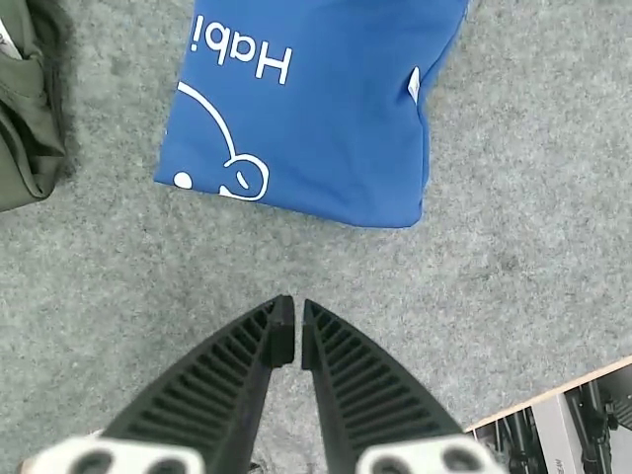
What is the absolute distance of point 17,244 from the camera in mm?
247

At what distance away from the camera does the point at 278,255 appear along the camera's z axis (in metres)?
0.276

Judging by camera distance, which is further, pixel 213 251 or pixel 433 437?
pixel 213 251

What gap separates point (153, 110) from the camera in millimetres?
253

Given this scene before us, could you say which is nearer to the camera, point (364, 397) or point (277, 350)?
point (364, 397)

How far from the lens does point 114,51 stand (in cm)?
24.6

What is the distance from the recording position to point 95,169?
25.1 centimetres

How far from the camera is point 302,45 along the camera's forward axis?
0.247 m

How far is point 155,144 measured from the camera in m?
0.256

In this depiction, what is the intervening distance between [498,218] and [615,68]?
0.134 m

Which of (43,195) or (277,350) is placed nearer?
(277,350)

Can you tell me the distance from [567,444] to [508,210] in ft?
3.257

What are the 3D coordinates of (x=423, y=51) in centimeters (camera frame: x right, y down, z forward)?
(5.5, -10.5, 25.3)

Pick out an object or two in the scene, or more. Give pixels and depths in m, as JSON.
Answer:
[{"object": "blue shirt", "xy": [316, 110], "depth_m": 0.251}]

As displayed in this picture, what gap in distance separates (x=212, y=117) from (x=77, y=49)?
0.266 feet

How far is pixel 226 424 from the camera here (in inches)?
3.28

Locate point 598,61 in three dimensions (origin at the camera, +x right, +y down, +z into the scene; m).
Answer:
(0.187, -0.121, 0.305)

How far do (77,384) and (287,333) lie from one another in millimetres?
202
